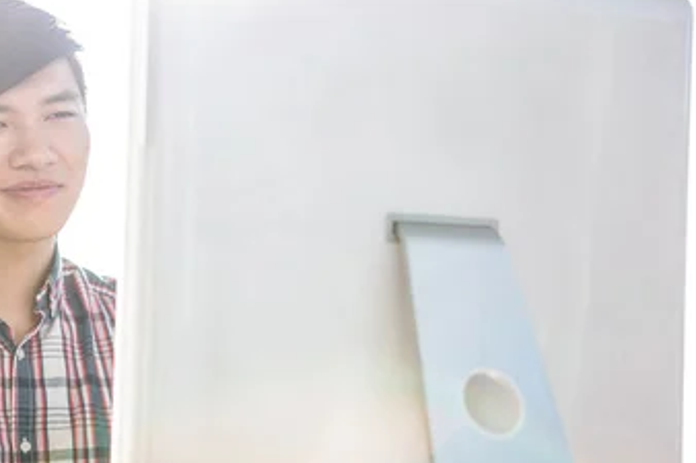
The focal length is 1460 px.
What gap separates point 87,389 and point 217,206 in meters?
0.98

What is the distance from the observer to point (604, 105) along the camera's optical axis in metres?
1.17

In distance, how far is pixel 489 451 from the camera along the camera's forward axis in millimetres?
1042

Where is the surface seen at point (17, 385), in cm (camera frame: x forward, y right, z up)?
(189, -43, -20)

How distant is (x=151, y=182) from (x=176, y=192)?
19 millimetres

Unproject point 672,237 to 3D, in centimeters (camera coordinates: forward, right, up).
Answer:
(120, 26, -1)

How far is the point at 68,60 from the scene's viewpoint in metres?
1.98

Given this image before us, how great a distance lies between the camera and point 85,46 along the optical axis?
2.00 meters

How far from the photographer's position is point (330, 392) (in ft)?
3.39

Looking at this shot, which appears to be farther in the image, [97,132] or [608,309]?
[97,132]

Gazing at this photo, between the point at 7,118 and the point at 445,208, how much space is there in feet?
3.26

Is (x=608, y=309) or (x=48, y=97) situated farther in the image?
(x=48, y=97)

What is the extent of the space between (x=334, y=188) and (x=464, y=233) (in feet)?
0.36

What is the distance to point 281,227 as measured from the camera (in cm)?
104

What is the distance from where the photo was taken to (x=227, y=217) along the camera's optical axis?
1023mm

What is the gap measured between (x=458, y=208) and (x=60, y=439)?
3.13ft

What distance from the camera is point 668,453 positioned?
3.89 ft

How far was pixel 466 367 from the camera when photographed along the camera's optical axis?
106 cm

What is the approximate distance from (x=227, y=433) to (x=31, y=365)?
97 cm

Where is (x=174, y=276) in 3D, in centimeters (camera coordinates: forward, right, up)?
(100, -12, -3)
